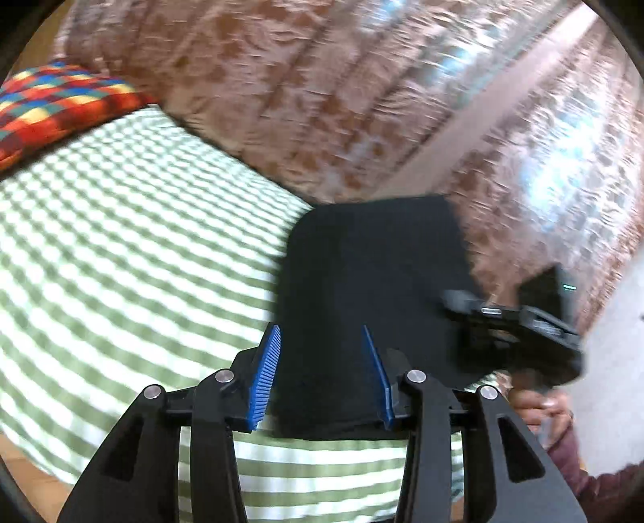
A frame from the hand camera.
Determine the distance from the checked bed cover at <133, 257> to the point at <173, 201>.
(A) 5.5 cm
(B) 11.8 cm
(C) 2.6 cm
(B) 11.8 cm

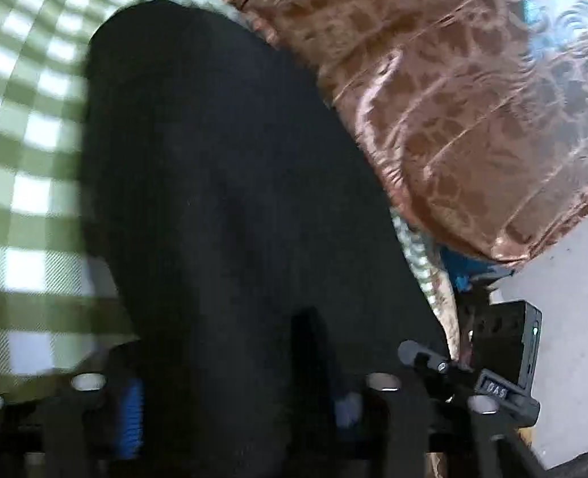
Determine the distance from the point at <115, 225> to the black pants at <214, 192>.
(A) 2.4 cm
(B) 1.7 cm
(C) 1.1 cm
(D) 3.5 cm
(D) 3.5 cm

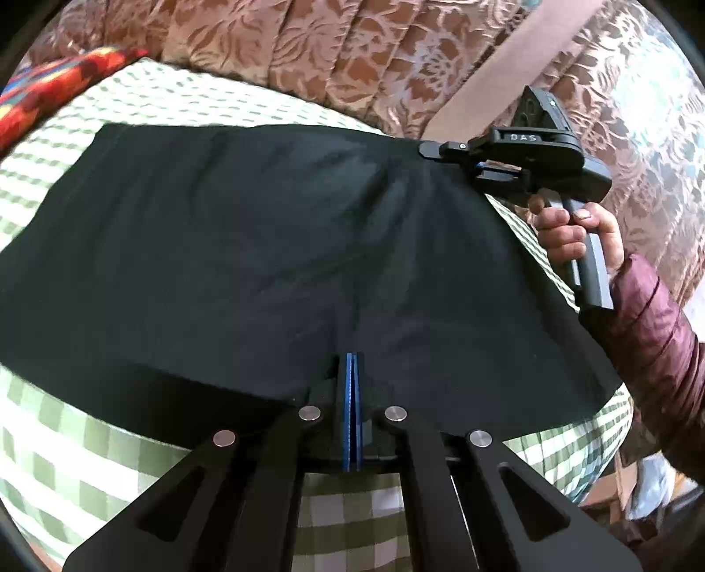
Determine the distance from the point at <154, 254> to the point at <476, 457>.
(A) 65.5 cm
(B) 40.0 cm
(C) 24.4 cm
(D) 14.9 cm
(D) 14.9 cm

